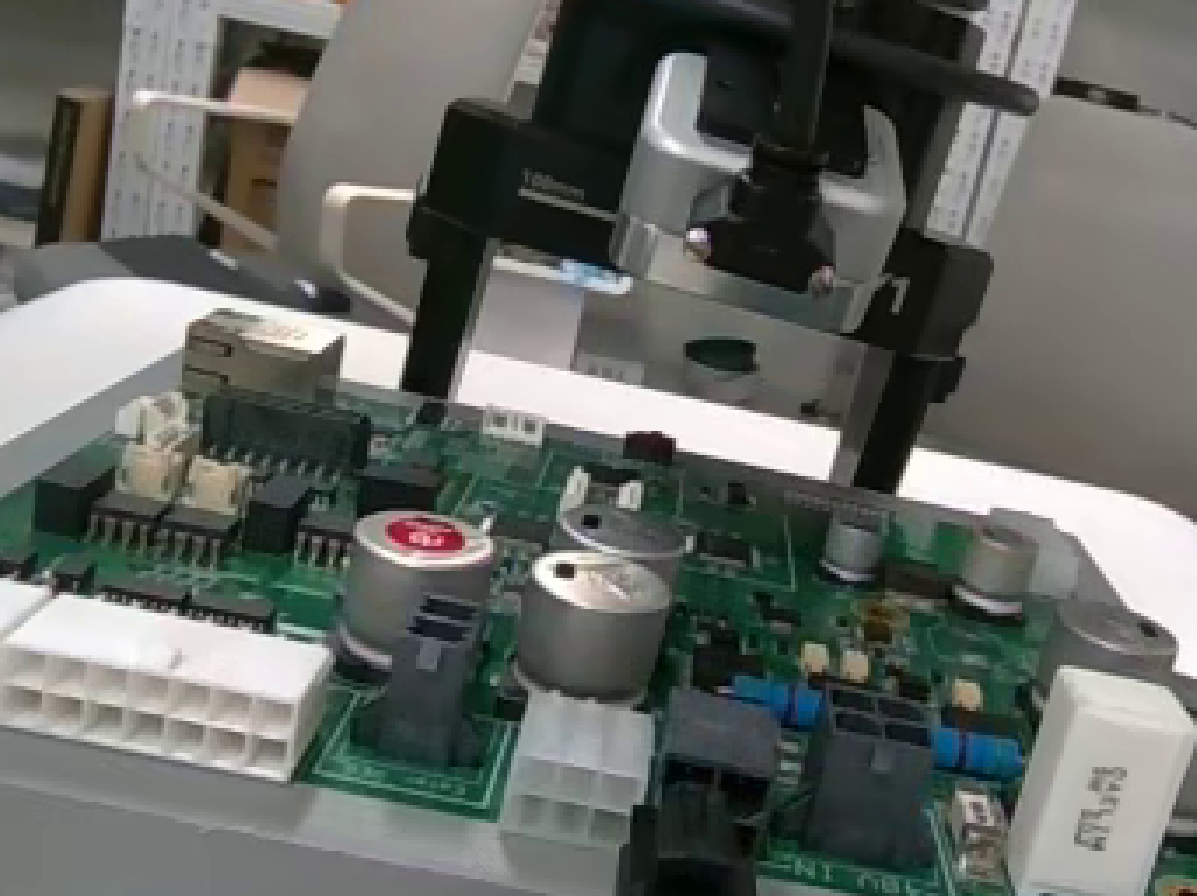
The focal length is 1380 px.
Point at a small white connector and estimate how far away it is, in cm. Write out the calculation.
Location: (568, 768)
Edge pixels: (516, 759), (647, 783)
Span in pixels = sqrt((647 - 516)^2 + (783 - 759)^2) = 133 px
True span: about 1.4 cm
Depth = focal length * true span / span in pixels = 1380 * 1.4 / 133 = 14.5 cm
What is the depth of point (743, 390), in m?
2.85
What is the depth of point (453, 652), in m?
0.15
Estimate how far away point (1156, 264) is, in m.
1.82
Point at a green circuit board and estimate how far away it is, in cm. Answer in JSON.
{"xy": [750, 575], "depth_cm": 22.3}
